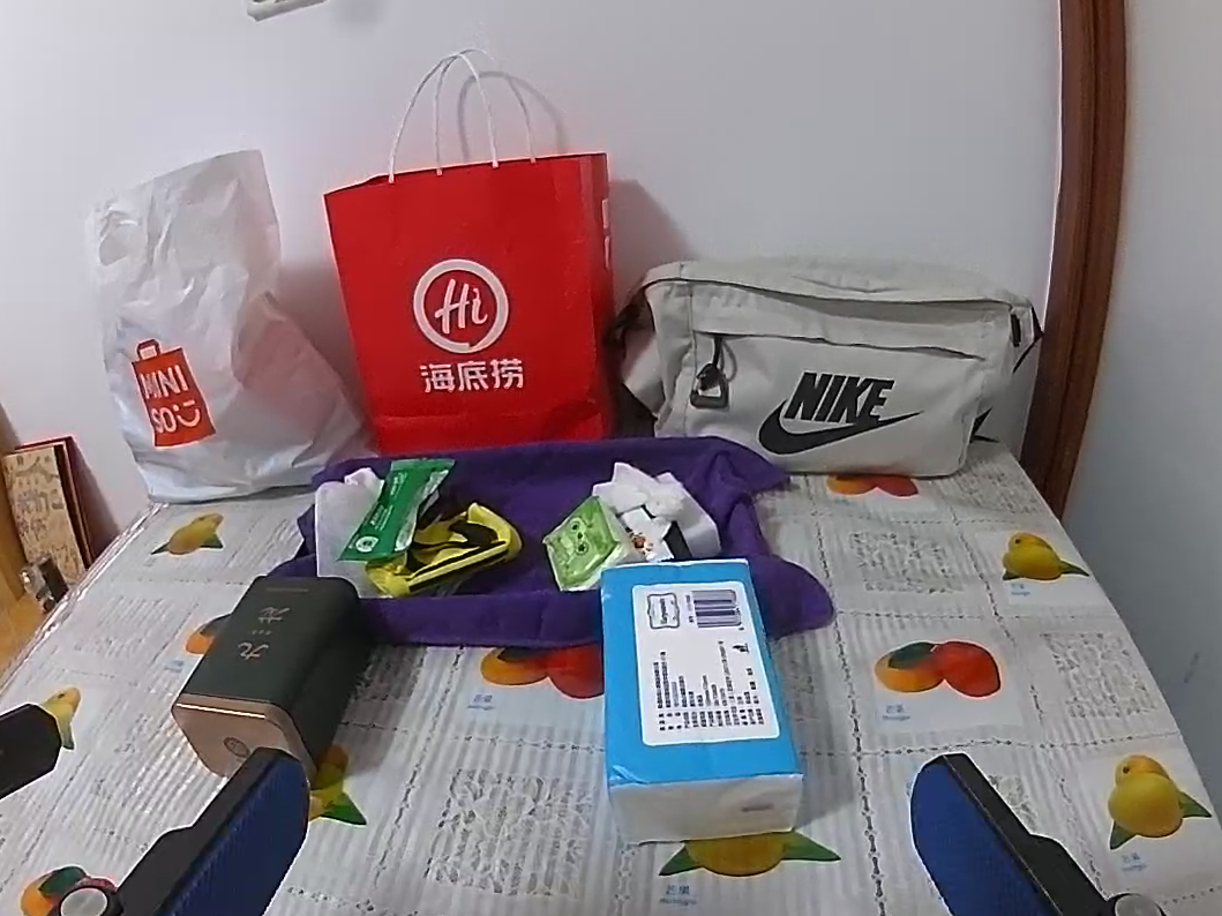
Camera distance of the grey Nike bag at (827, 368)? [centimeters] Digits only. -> 56.2
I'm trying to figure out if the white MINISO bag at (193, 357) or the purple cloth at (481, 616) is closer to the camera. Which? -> purple cloth
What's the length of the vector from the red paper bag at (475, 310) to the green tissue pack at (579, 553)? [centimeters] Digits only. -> 24.9
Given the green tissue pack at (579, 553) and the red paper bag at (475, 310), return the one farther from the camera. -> red paper bag
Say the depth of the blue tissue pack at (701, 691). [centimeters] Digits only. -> 34.1
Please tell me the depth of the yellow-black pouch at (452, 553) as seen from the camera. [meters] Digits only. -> 0.488
